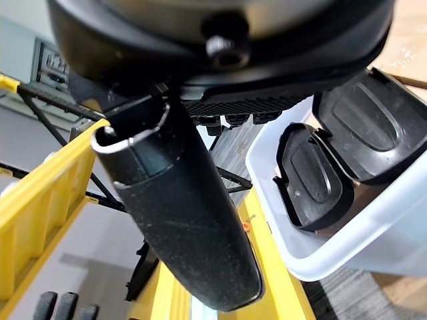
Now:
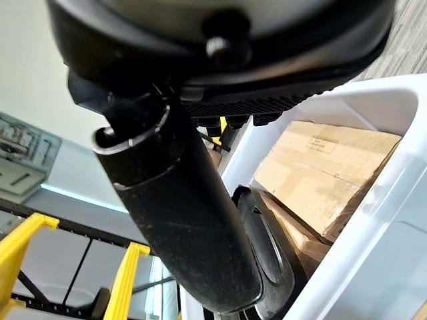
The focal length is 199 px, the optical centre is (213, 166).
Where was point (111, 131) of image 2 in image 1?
on the gripper
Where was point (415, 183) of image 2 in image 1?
out of view
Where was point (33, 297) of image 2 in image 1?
[102, 196]
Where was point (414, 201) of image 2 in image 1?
out of view
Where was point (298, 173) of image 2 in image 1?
[416, 43]
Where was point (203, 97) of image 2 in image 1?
on the gripper
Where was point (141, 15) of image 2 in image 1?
on the gripper
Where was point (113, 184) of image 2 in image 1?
on the gripper
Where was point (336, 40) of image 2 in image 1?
on the gripper
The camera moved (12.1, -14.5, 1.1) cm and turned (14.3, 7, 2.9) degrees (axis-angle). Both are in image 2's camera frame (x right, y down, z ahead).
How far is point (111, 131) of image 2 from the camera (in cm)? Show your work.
Match in image 1: it moves with the camera, so can't triangulate
Estimated depth ≈ 5.8 cm
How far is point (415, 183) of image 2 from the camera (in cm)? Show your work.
Match in image 1: out of view, so can't triangulate
Estimated depth ≈ 16.8 cm
